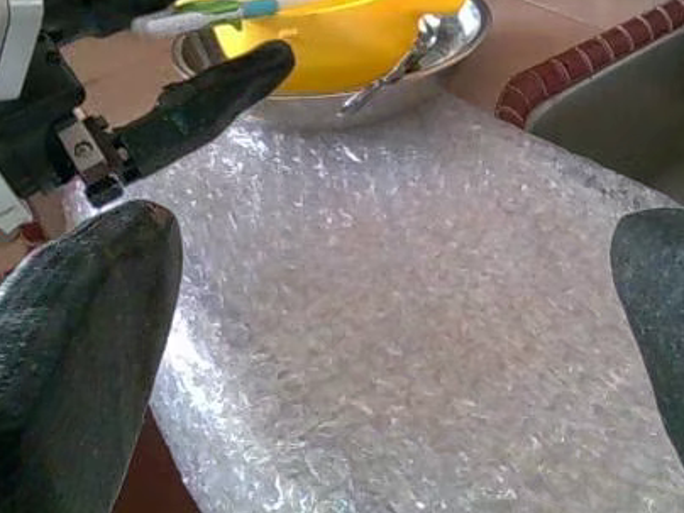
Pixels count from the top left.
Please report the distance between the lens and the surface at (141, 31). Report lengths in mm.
254 millimeters.
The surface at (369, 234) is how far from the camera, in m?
0.261 meters.
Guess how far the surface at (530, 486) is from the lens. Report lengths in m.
0.182 meters.
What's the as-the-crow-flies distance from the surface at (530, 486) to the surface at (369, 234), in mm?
111 millimeters.
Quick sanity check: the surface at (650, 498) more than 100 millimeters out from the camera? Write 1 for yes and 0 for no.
1
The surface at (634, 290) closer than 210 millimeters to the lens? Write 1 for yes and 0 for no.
1
